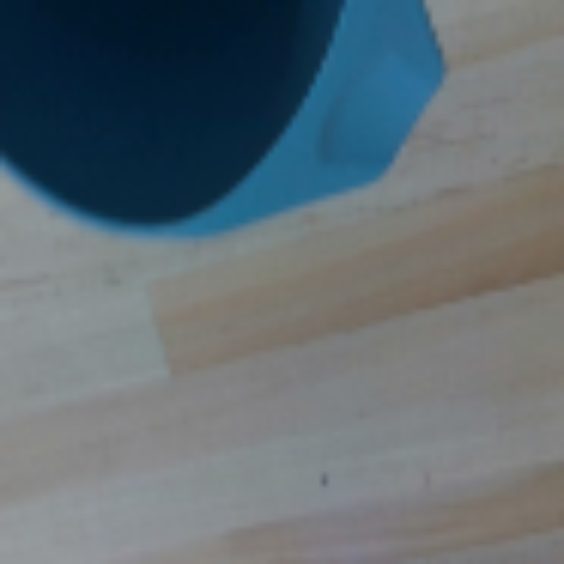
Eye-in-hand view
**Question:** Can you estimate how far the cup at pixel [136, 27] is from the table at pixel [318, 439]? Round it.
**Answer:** Around 17 centimeters.

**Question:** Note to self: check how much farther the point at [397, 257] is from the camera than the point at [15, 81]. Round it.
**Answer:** The point at [397, 257] is 13 centimeters farther back.

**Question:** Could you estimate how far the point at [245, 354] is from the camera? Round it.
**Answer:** Looks like 29 centimeters.

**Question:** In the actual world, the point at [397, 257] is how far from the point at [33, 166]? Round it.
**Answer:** roughly 16 centimeters

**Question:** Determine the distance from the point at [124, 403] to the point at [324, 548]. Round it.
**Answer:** About 11 centimeters apart.

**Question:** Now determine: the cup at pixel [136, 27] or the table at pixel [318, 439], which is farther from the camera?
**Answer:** Looks like the table.

